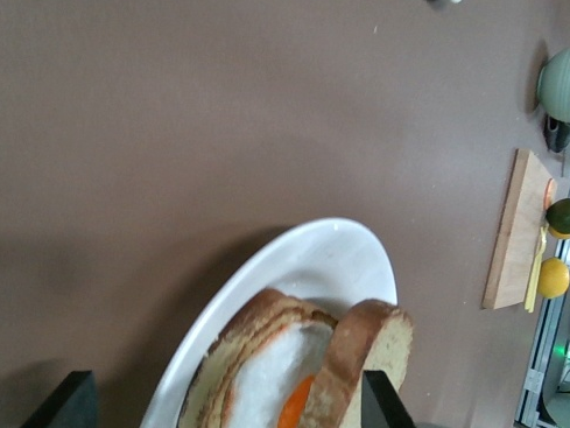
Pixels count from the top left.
How far do the fingertips need to slide left or right to match up with the plate at [328, 261], in cm?
4.9 to the right
Could you work out how far sideways the hand must move to line up with the egg slice at [268, 391], in cm?
1.5 to the right
image from the wrist: is it up or down to get on the egg slice at [268, 391]
down
fingertips to the egg slice at [268, 391], forward component along the gripper's pointing direction only, in cm? Leave out the unit.
4.5
how much further does the gripper need to advance to be level with the plate at [328, 261]
(in cm) Leave out the unit.
9.0
